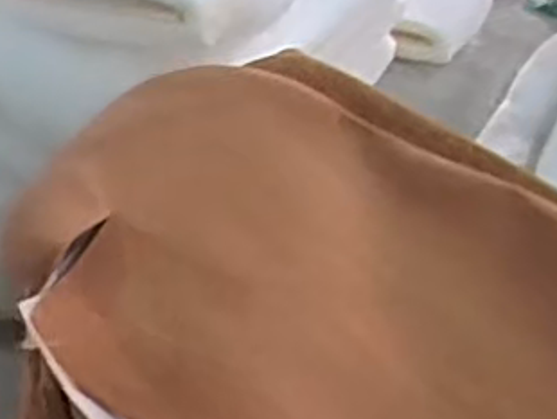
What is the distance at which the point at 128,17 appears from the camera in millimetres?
647

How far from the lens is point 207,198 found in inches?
20.12

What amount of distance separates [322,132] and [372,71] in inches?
18.83

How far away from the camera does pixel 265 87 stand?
1.946 feet

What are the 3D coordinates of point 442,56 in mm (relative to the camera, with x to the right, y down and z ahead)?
(177, -166, 1208)

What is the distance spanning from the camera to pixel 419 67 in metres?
1.217

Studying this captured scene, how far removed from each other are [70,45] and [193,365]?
281mm

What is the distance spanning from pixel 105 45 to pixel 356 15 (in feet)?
1.226

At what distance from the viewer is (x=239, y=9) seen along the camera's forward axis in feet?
2.092

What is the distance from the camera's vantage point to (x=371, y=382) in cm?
48.7

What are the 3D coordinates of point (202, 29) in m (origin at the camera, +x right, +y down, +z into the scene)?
(-0.044, -0.104, 0.631)

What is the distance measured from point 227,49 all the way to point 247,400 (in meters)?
0.259

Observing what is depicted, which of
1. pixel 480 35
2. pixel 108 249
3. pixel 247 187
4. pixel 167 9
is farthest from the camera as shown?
pixel 480 35

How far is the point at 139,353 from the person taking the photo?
44.5 cm

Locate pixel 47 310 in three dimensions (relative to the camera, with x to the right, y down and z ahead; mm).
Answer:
(-94, 41, 447)

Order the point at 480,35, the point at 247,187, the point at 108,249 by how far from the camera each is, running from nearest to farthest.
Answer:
1. the point at 108,249
2. the point at 247,187
3. the point at 480,35

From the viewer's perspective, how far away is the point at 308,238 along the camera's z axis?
0.523m

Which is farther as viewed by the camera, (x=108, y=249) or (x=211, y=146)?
(x=211, y=146)

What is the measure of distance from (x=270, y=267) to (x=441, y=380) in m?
0.091

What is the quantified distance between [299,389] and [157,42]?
257mm

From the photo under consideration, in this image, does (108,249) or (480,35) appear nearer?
(108,249)

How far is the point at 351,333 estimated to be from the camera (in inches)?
19.58

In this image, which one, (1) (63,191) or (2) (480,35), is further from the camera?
(2) (480,35)
